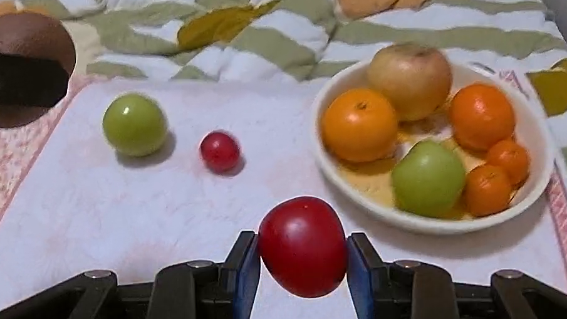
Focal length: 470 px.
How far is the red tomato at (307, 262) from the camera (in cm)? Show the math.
True size ≈ 3.1 cm
Edge pixels: (287, 200), (319, 296)
Size in the image = √((319 − 287)² + (296 − 200)²) = 101 px
Depth = focal length × true size ÷ size in the image = 470 × 3.1 ÷ 101 = 14.4 cm
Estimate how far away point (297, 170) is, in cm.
37.8
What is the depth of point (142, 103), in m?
0.37
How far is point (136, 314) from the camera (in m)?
0.09
